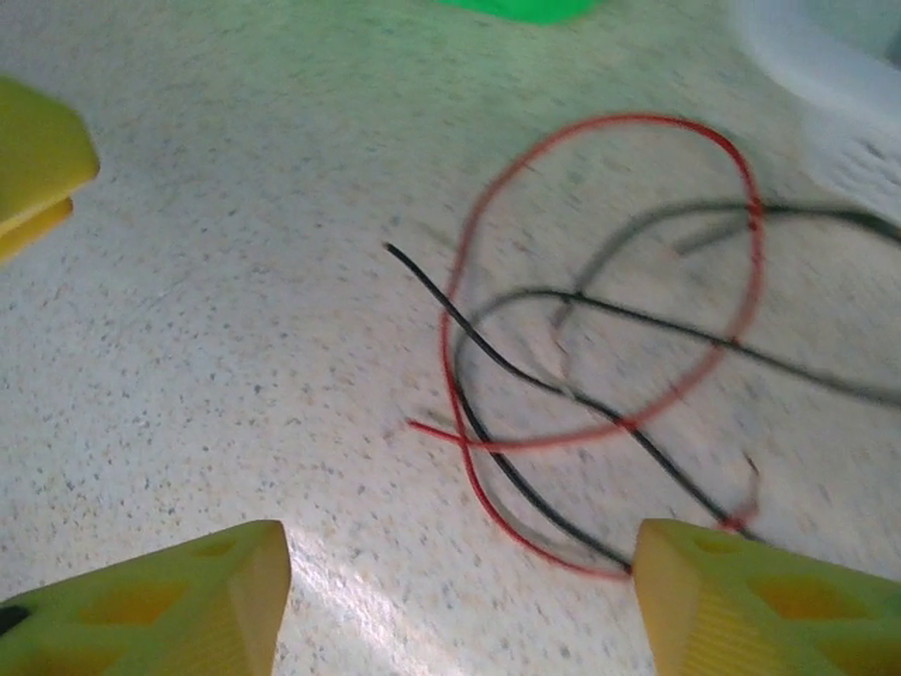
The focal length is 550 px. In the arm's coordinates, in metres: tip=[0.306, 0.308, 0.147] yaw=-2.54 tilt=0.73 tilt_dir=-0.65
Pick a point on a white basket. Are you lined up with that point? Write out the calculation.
White basket: pixel (831, 49)
Spot straight below the gripper: (551, 503)
Error right in the image ≈ 0.078 m
Error up in the image ≈ 0.101 m
Image right, in the arm's axes = (cos(yaw), sin(yaw)) = (cos(-2.54), sin(-2.54)) = (-0.824, -0.566)
Image up, in the arm's axes = (-sin(yaw), cos(yaw)) = (0.566, -0.824)
Move = error right × image right + error up × image up = 0.078 × (-0.824, -0.566) + 0.101 × (0.566, -0.824) = (-0.007, -0.127) m
Goal = tip + move = (0.306, 0.308) + (-0.007, -0.127) = (0.299, 0.181) m
Distance to move = √((-0.007)² + (-0.127)²) = 0.127 m
Lined up (within 0.02 m)? 0.127 ≥ 0.02, so no
